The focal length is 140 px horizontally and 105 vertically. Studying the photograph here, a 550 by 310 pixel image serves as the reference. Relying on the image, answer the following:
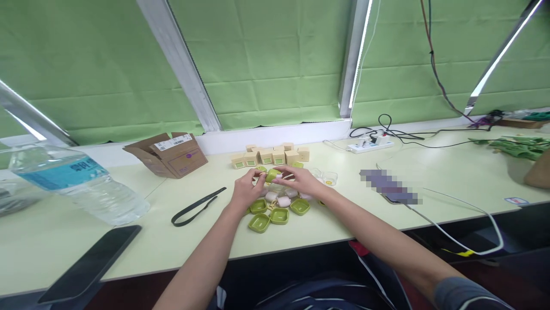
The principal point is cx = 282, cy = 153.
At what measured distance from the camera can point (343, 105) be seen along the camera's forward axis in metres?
0.78

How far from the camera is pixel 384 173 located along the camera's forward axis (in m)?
0.43

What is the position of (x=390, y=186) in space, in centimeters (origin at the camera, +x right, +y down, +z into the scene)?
(32.4, 13.1, 41.4)

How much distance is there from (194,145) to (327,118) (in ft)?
2.41

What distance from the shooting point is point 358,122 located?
0.78m

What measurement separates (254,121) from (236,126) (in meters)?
0.11

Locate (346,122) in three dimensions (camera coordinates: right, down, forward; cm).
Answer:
(35.7, -22.9, 77.3)

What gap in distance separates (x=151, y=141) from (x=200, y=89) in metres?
0.37

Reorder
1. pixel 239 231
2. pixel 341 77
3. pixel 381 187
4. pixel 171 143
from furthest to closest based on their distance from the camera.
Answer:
pixel 341 77, pixel 171 143, pixel 381 187, pixel 239 231

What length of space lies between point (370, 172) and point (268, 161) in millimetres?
400

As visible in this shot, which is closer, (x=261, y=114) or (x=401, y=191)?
(x=401, y=191)

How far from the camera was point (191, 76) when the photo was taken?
1.945 feet

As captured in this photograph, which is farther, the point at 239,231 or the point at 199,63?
the point at 199,63

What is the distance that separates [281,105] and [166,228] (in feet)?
2.65

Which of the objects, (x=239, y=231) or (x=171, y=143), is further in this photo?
(x=171, y=143)

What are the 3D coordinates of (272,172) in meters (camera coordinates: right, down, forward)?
(-0.027, 0.068, 0.370)

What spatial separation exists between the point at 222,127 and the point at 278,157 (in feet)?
1.48

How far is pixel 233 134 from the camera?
2.449ft

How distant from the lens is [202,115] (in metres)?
0.69

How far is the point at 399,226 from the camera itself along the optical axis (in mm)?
316

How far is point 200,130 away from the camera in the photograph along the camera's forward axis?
2.479 ft

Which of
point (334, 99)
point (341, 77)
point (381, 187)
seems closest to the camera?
point (381, 187)

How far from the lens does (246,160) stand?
0.59 meters
